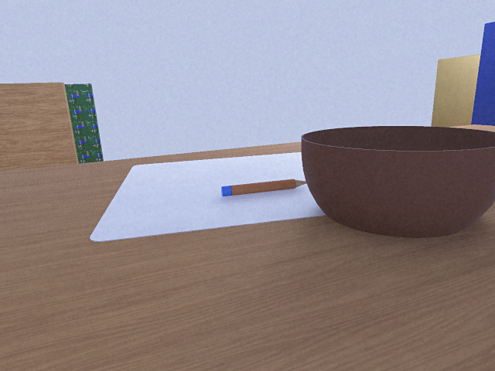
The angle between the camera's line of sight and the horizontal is 15 degrees.
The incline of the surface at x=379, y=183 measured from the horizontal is 83 degrees.
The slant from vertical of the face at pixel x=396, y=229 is 34 degrees.
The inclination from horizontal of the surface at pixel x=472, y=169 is 87 degrees.
